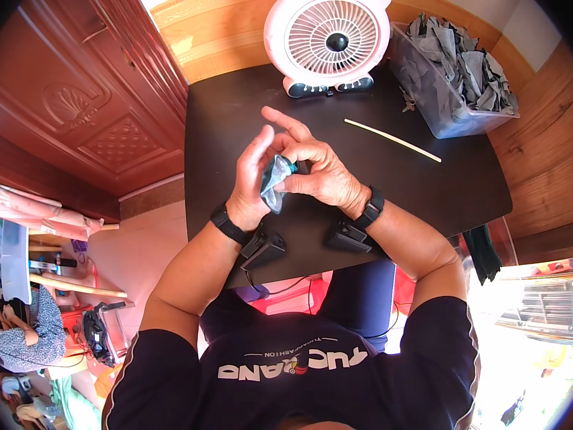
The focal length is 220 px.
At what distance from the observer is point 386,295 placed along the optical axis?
38.5cm

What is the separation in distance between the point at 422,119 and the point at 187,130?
0.535 m

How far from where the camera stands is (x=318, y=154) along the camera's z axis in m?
0.263

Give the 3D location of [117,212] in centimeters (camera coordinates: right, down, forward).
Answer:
(-115.0, -2.7, 117.0)

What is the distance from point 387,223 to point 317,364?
20.5 centimetres

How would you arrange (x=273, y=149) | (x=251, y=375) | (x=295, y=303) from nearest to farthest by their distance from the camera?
(x=251, y=375)
(x=273, y=149)
(x=295, y=303)

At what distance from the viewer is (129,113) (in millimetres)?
625

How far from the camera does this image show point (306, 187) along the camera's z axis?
260 mm

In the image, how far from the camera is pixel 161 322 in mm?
229

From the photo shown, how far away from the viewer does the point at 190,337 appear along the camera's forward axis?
0.247 metres

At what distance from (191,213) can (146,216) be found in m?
1.050

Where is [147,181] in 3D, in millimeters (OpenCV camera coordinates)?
(-855, -215, 1149)

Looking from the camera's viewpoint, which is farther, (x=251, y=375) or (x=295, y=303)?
(x=295, y=303)

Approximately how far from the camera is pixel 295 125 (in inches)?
10.69

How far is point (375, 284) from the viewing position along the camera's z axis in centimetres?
37.7

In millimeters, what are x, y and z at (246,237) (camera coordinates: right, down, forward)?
(-56, 31, 301)

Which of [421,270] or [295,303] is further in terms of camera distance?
[295,303]

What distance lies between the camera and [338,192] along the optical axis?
0.271 m

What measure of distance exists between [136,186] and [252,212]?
1270 millimetres

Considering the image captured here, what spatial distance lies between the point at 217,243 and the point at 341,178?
18.4cm

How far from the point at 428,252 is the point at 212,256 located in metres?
0.311

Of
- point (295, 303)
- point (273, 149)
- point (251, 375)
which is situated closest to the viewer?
point (251, 375)
